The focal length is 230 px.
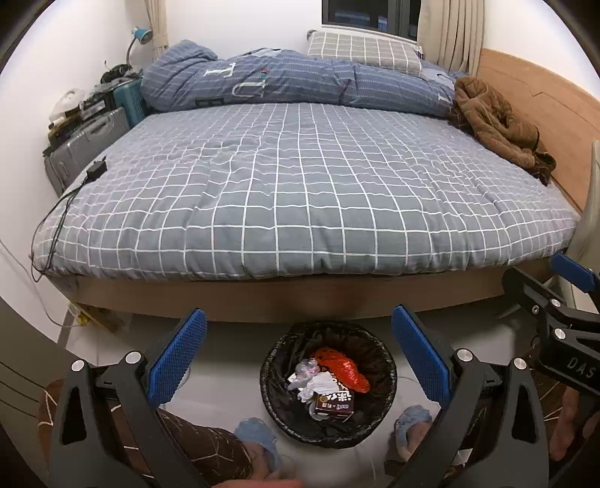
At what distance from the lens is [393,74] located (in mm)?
787

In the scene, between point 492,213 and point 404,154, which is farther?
point 404,154

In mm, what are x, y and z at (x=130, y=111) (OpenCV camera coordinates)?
(-857, -693, 793)

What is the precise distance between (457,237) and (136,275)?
55.9cm

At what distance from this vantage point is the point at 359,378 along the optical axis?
49.2cm

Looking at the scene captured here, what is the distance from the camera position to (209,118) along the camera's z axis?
763mm

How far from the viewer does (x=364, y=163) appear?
17.98 inches

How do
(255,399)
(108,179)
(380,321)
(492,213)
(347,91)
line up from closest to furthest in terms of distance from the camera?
(492,213)
(108,179)
(255,399)
(380,321)
(347,91)

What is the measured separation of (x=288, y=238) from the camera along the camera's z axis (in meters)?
0.321

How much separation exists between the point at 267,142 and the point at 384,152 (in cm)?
28.9

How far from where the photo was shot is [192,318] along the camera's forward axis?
95mm

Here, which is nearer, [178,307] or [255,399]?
[178,307]

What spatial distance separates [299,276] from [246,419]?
50.6 cm

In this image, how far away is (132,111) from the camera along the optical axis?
0.801 metres

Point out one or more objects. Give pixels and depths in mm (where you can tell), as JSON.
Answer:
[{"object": "brown fleece jacket", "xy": [495, 124]}, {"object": "small brown carton", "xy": [333, 401], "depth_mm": 468}, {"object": "crumpled orange-red plastic wrapper", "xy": [342, 370], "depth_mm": 514}, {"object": "grey checked pillow", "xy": [363, 51]}, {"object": "rumpled blue duvet", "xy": [285, 85], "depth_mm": 811}, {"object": "grey hard-shell suitcase", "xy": [87, 145]}]

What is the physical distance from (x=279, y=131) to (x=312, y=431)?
0.739 metres

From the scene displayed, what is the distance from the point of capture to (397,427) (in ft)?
1.555

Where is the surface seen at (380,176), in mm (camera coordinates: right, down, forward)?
(161, -135, 413)
